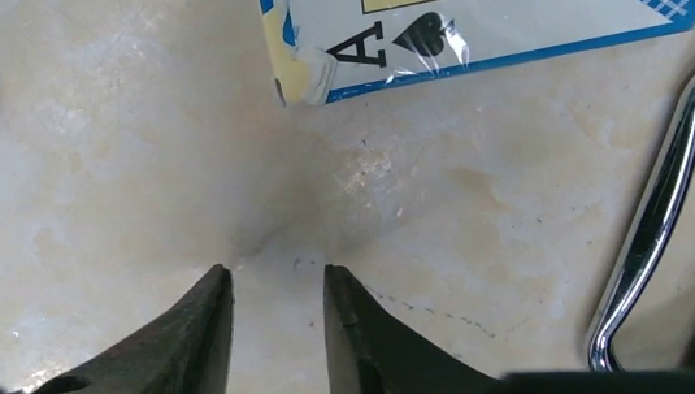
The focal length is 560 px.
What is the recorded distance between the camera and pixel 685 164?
155 millimetres

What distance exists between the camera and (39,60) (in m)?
0.12

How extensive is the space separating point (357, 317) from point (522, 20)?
7.0cm

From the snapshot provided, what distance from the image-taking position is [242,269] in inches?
6.09

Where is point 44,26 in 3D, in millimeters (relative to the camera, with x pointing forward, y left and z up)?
(123, 70, 39)

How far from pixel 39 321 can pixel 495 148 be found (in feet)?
0.44

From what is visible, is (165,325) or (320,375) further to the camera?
(320,375)

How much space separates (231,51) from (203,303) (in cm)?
6.1

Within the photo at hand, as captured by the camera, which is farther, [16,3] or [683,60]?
[683,60]

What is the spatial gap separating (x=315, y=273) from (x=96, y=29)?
0.09 metres

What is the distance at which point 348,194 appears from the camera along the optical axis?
0.15 meters

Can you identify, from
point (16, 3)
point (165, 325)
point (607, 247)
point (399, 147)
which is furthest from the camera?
point (607, 247)

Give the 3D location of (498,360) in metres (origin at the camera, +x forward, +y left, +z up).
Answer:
(0.182, -0.047, -0.052)

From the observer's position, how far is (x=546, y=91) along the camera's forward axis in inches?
5.91

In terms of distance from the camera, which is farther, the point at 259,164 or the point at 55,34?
the point at 259,164

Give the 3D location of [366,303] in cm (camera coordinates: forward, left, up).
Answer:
(11.3, -0.4, -2.1)

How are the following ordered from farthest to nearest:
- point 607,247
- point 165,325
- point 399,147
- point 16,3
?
point 607,247 > point 399,147 > point 16,3 > point 165,325

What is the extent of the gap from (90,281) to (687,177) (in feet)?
0.54

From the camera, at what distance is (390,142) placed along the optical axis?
0.486ft

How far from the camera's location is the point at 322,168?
148 mm

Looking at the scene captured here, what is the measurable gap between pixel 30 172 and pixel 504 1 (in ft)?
0.39

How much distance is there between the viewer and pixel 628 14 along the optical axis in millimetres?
124

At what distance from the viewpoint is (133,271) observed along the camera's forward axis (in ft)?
0.49
